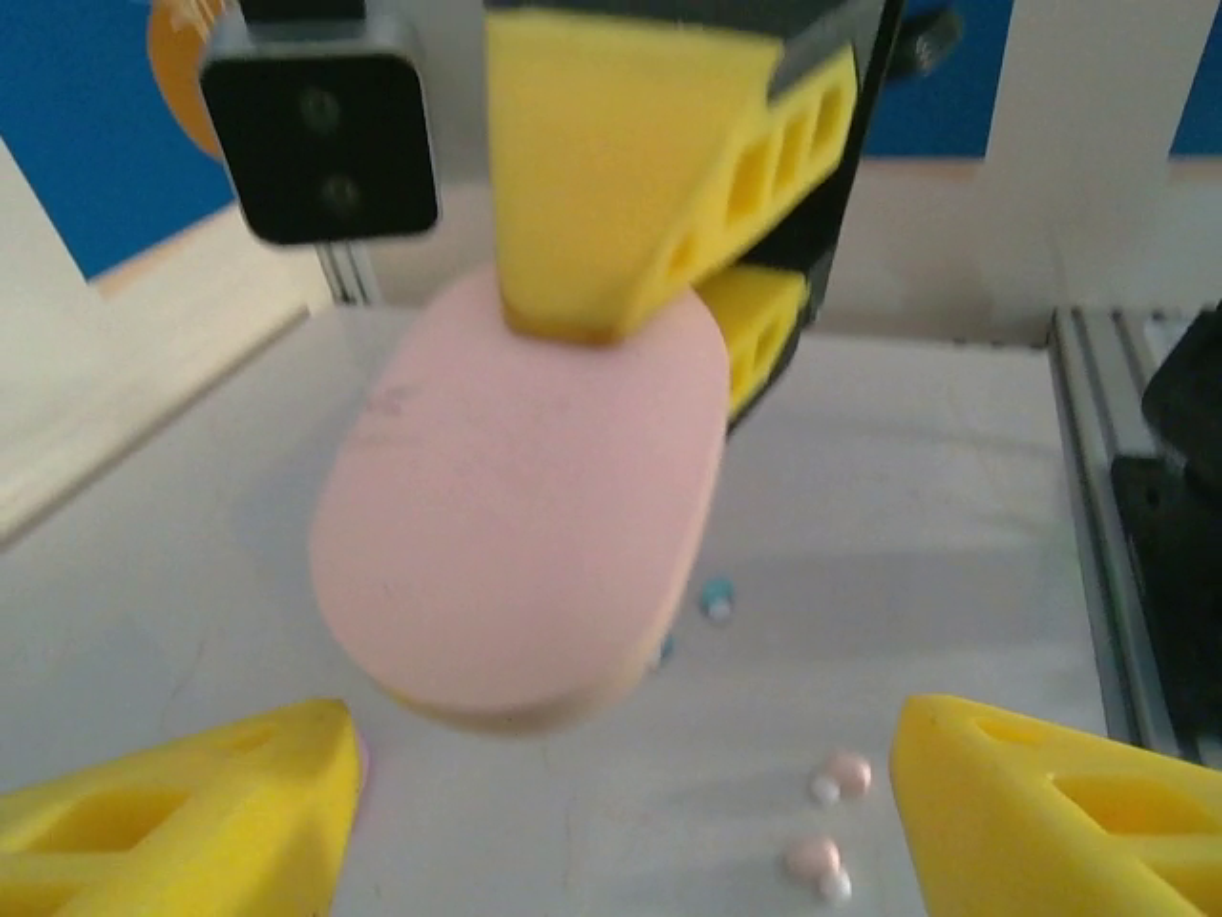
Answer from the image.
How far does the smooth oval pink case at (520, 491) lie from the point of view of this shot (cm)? 7.3 centimetres
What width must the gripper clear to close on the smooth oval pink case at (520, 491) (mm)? 38 millimetres
